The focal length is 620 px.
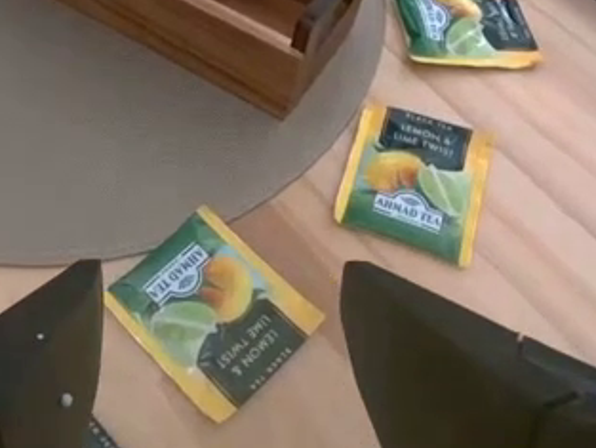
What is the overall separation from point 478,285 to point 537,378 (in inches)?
9.38

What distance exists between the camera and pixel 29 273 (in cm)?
26.6

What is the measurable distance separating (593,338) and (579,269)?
0.105 feet

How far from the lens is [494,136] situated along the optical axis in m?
0.343

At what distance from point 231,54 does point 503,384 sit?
0.258m

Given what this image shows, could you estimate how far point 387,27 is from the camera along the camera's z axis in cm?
36.6

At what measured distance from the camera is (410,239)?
304 millimetres

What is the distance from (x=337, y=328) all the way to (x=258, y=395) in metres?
0.046

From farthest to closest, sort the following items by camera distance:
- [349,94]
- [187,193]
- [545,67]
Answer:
[545,67], [349,94], [187,193]

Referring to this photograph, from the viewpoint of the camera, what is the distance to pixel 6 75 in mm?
308

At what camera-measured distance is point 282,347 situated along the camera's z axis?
271 mm

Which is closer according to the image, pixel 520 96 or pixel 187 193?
pixel 187 193

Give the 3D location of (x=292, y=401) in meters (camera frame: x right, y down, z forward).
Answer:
(-0.004, 0.073, 0.265)

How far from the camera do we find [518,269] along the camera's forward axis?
1.019ft

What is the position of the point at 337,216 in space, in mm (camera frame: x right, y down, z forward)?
(17, -4, 303)

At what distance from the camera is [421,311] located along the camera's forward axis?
0.290ft

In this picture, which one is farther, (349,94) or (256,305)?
(349,94)

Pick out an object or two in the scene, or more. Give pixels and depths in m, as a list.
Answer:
- green-yellow packet (206, 309): 0.271 m
